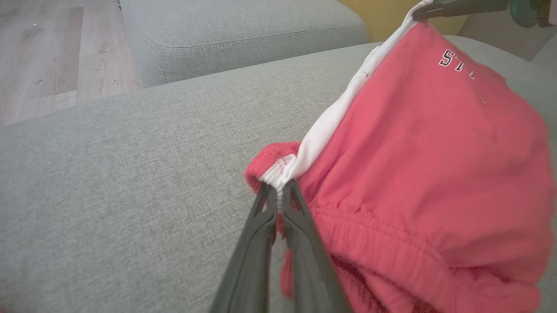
- Need depth of the spot at pixel <145, 170> from the camera. Answer in millimetres. Digits only.
= 137
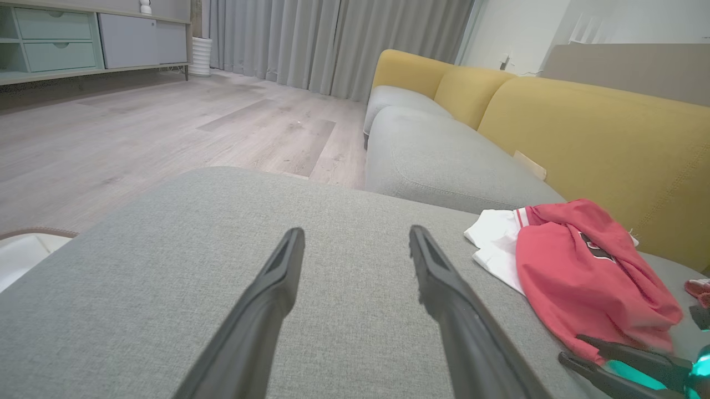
- Need depth of the spot at pixel <521, 343> from the camera. Answer in millimetres. Digits only.
= 242
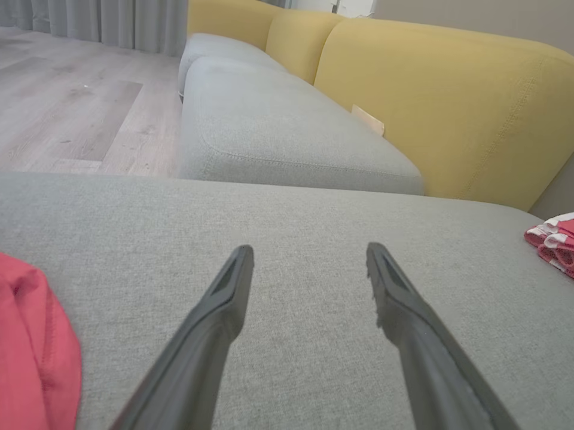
- Need depth of the spot at pixel <304, 224> from the camera. Answer in millimetres. Digits only.
= 302
